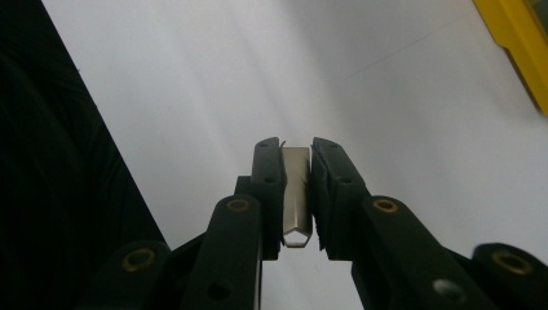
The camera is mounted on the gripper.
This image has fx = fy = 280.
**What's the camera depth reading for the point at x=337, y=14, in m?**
0.239 metres

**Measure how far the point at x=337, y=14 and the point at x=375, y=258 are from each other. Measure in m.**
0.229 metres

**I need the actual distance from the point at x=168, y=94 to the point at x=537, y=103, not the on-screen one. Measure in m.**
0.312 metres

